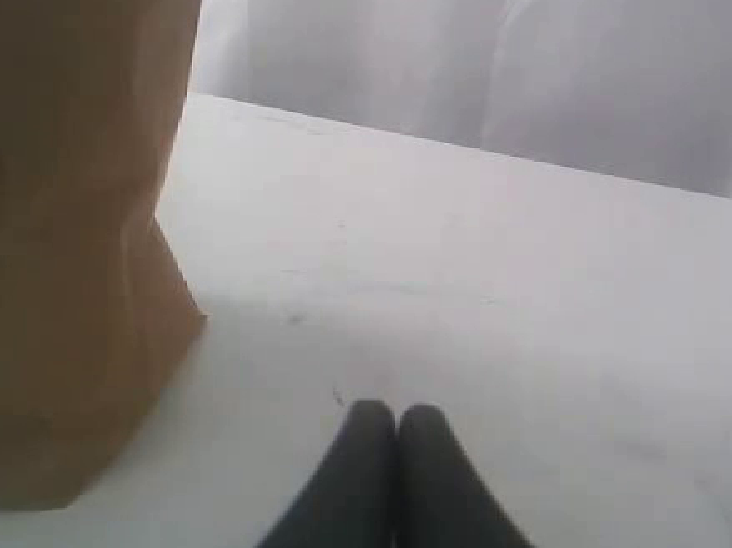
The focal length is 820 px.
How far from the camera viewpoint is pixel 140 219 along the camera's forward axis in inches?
13.57

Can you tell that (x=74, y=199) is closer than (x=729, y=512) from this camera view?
Yes

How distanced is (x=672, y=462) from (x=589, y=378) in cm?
6.9

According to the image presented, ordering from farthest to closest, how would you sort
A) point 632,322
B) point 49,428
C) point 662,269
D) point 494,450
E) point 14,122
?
point 662,269 > point 632,322 > point 494,450 > point 49,428 > point 14,122

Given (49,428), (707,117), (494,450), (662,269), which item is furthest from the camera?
(707,117)

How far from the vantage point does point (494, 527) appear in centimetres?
8.5

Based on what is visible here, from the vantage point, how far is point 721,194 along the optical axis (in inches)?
30.74

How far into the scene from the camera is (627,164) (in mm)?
792

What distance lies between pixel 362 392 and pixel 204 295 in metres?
0.12

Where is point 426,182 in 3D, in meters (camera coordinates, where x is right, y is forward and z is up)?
(0.049, 0.671, 0.075)

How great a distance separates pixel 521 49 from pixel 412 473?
0.71 m

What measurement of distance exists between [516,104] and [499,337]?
365 millimetres

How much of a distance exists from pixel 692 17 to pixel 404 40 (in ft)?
0.85

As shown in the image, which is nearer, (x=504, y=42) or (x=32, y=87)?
(x=32, y=87)

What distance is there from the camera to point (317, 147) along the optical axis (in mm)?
709

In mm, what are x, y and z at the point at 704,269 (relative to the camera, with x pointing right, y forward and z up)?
(245, 588, 4)

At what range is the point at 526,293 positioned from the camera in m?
0.53

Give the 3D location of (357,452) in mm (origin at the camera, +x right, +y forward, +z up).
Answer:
(-1, 100, -21)

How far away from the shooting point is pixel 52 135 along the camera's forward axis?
10.92 inches

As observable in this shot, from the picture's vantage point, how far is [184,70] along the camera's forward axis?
33.4 centimetres

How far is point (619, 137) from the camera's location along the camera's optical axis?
0.78 m

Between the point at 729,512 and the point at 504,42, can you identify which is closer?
the point at 729,512
